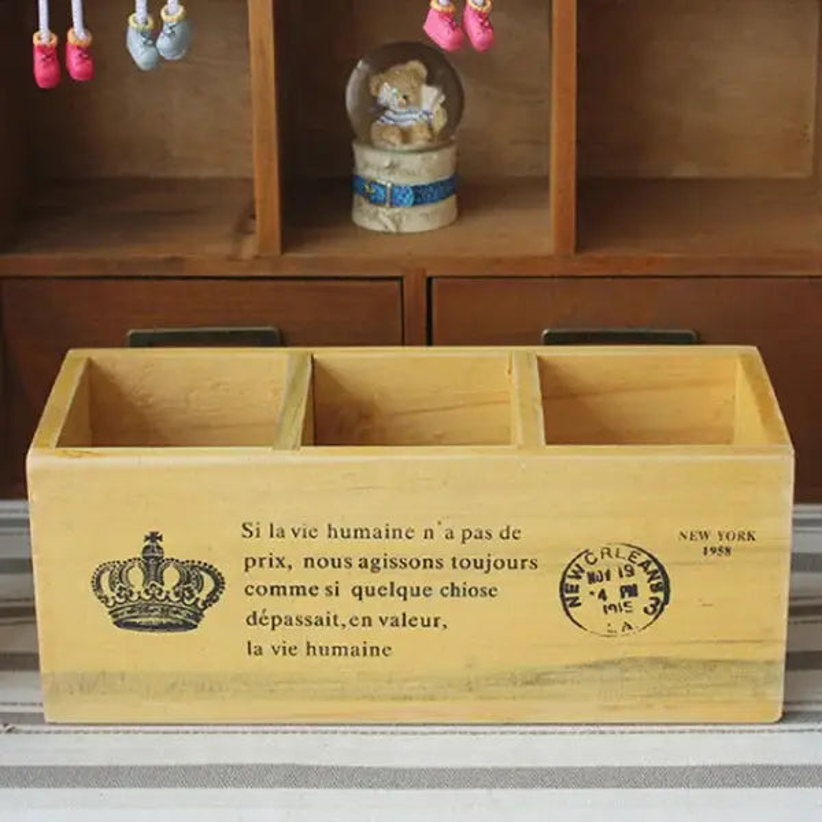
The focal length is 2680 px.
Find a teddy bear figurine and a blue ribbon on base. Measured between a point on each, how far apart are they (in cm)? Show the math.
Teddy bear figurine: at (407, 107), depth ≈ 107.4 cm
Blue ribbon on base: at (403, 192), depth ≈ 106.7 cm
Gap across the image ≈ 3.5 cm
Depth gap = 107.4 − 106.7 = 0.7 cm
Distance = √(gap across the image² + depth gap²) = √(3.5² + 0.7²) = 3.6 cm
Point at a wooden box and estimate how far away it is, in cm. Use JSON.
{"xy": [413, 539], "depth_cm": 89.0}
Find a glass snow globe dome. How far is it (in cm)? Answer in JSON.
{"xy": [404, 97], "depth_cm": 107.3}
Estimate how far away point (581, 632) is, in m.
0.897
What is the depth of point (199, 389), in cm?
95.7
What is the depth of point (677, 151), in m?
1.163
